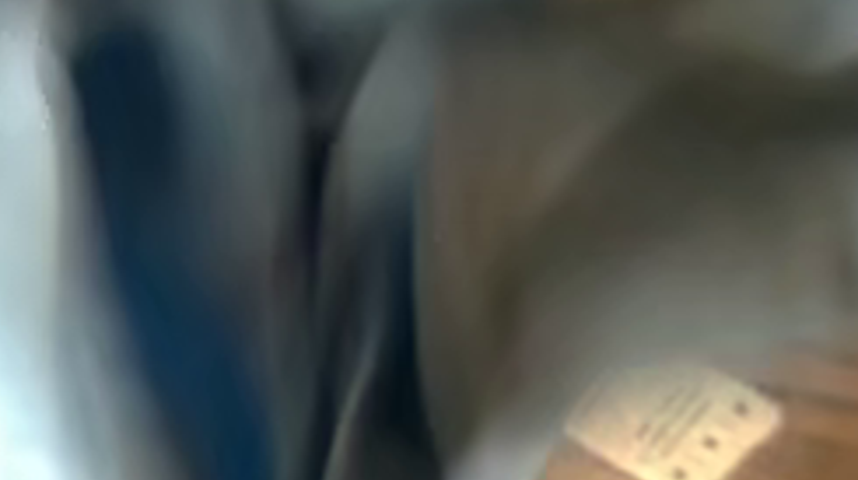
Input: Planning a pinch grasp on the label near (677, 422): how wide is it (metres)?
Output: 0.024
